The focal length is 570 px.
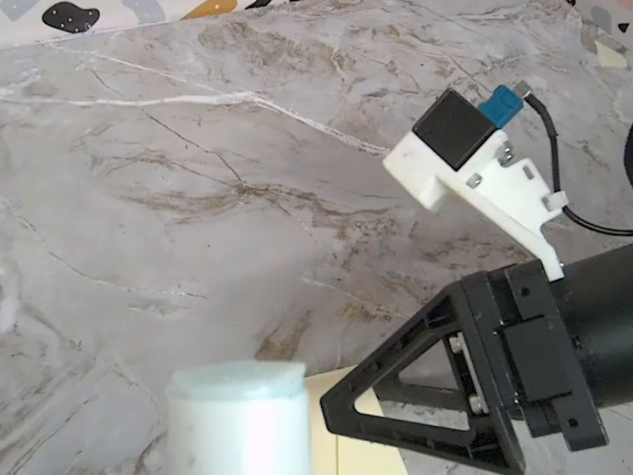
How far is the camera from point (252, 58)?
1.630 ft

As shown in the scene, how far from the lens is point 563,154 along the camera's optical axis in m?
0.500

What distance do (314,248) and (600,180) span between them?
0.842 feet

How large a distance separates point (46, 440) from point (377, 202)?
0.859 feet

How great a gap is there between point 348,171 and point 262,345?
0.518 ft

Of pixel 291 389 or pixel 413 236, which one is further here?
pixel 413 236

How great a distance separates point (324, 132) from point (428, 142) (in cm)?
20.0

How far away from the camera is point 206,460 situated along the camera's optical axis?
84 mm

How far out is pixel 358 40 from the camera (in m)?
0.546

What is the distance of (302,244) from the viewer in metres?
0.383

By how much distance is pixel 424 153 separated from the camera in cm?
26.7

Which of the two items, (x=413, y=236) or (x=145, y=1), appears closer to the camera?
(x=413, y=236)

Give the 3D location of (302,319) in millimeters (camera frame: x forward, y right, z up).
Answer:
(349, -11, -47)

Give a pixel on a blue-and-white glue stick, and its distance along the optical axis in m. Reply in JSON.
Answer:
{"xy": [236, 463], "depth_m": 0.084}

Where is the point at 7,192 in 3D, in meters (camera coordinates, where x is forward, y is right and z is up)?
(0.357, -0.207, 0.027)

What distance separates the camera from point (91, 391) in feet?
0.957

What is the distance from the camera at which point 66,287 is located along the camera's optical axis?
1.066 ft

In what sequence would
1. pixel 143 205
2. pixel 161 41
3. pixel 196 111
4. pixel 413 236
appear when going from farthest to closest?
pixel 161 41, pixel 196 111, pixel 413 236, pixel 143 205
